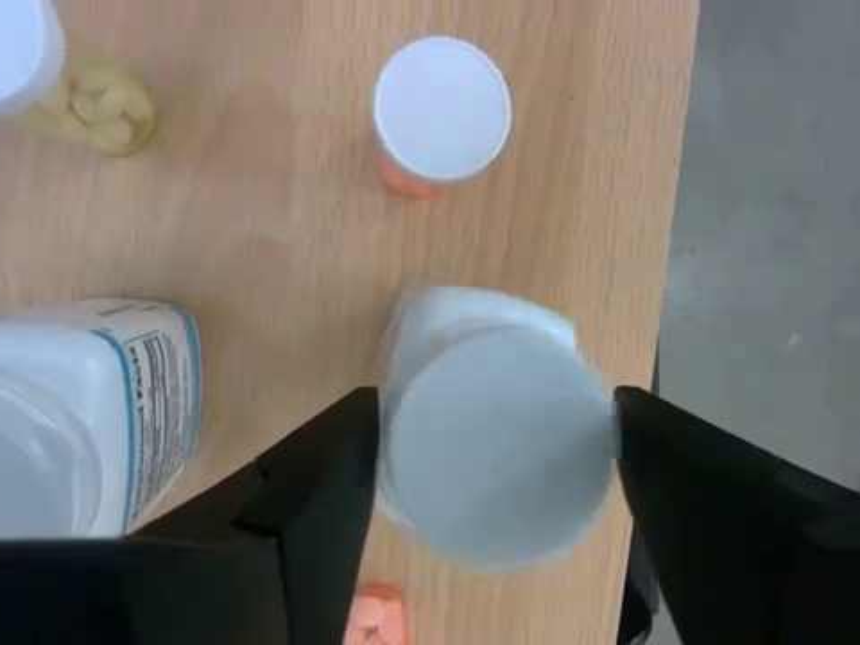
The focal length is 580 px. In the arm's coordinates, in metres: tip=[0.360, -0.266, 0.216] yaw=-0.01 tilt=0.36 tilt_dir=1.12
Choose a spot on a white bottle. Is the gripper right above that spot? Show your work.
White bottle: at (500, 439)
Where the gripper would land: (510, 416)
Gap right in the picture ~ -0.006 m
Gap up in the picture ~ -0.001 m
Picture right, in the arm's axes = (cos(yaw), sin(yaw)) = (cos(-0.01), sin(-0.01)) = (1.000, -0.010)
Picture up, in the arm's axes = (-sin(yaw), cos(yaw)) = (0.010, 1.000)
Move = gap right * picture right + gap up * picture up = -0.006 * (1.000, -0.010) + (-0.001) * (0.010, 1.000) = (-0.006, -0.001) m
Goal = tip + move = (0.360, -0.266) + (-0.006, -0.001) = (0.354, -0.267) m
Distance to move = sqrt((-0.006)**2 + (-0.001)**2) = 0.006 m
Lined up (within 0.02 m)? 0.006 < 0.02, so yes
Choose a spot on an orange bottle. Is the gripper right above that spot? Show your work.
Orange bottle: at (441, 117)
Where the gripper would land: (510, 416)
Gap right in the picture ~ -0.014 m
Gap up in the picture ~ 0.055 m
Picture right, in the arm's axes = (cos(yaw), sin(yaw)) = (cos(-0.01), sin(-0.01)) = (1.000, -0.010)
Picture up, in the arm's axes = (-sin(yaw), cos(yaw)) = (0.010, 1.000)
Move = gap right * picture right + gap up * picture up = -0.014 * (1.000, -0.010) + 0.055 * (0.010, 1.000) = (-0.013, 0.055) m
Goal = tip + move = (0.360, -0.266) + (-0.013, 0.055) = (0.347, -0.211) m
Distance to move = sqrt((-0.013)**2 + 0.055**2) = 0.057 m
Lined up (within 0.02 m)? 0.057 >= 0.02, so no
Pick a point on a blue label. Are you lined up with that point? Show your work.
Blue label: at (162, 409)
Where the gripper would land: (510, 416)
Gap right in the picture ~ -0.073 m
Gap up in the picture ~ -0.004 m
Picture right, in the arm's axes = (cos(yaw), sin(yaw)) = (cos(-0.01), sin(-0.01)) = (1.000, -0.010)
Picture up, in the arm's axes = (-sin(yaw), cos(yaw)) = (0.010, 1.000)
Move = gap right * picture right + gap up * picture up = -0.073 * (1.000, -0.010) + (-0.004) * (0.010, 1.000) = (-0.073, -0.003) m
Goal = tip + move = (0.360, -0.266) + (-0.073, -0.003) = (0.287, -0.269) m
Distance to move = sqrt((-0.073)**2 + (-0.003)**2) = 0.073 m
Lined up (within 0.02 m)? 0.073 >= 0.02, so no
